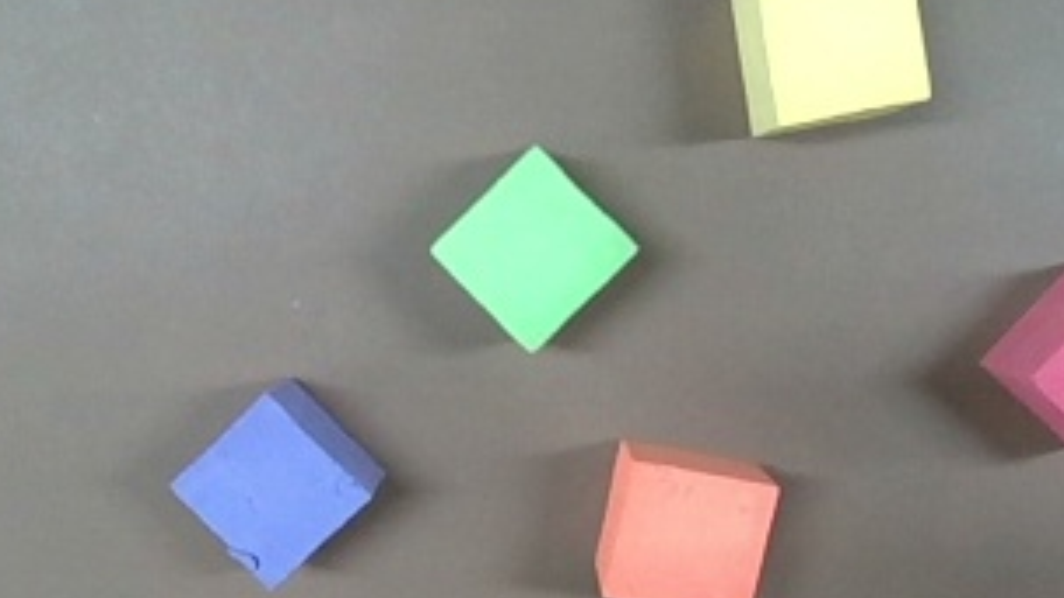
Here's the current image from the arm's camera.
Pulling a string tight with the red block at pixel <691, 512> as the anchor and the purple block at pixel <288, 477> as the far end, which way does it stretch in the image, right or left?
Options: left | right
Answer:
left
If you edit the photo so the green block at pixel <537, 250> and the purple block at pixel <288, 477> trade places, would the purple block at pixel <288, 477> then be on the right or left of the green block at pixel <537, 250>?
Options: right | left
Answer:
right
Dragging the mouse pointer from the green block at pixel <537, 250> to the yellow block at pixel <824, 19> in this image, which way would it move, right or left?
Options: left | right
Answer:
right
In a NumPy image array indexed as img[row, col] with row 0 at the top, is the row index of the purple block at pixel <288, 477> smaller than that of the yellow block at pixel <824, 19>?
Options: no | yes
Answer:
no
Suppose the photo is turned upside down. Does the yellow block at pixel <824, 19> end up nearer the bottom than the purple block at pixel <288, 477>?
Options: yes | no
Answer:
yes
